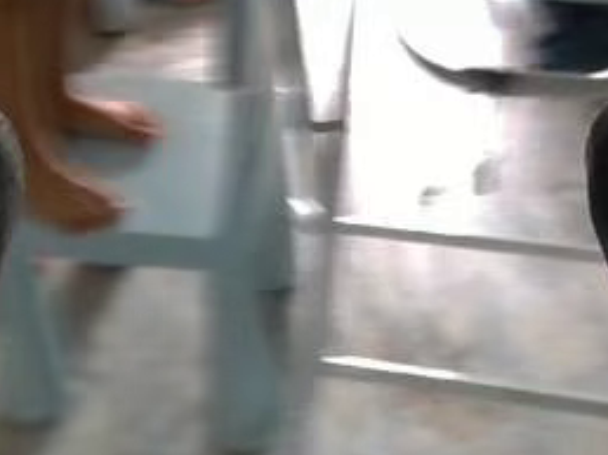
**Which is closer to where the photo was taken from, the point at (83, 255) or the point at (53, 404)?**
point at (83, 255)

**hey which is further back, the point at (194, 258) or the point at (373, 442)**
point at (373, 442)

**What is the depth value of the point at (210, 418), in m? Just the number.**
1.063

**Give me the range from the camera to the point at (36, 437). Use m. Just the number.**
1.077

